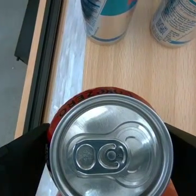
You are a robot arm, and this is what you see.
### how far to strafe and how far to raise or lower to aim at the board @ (181, 81)
10.1 cm to the right, then 0.6 cm up

### From this vantage point, how far off is the board @ (181, 81)?
About 20.2 cm

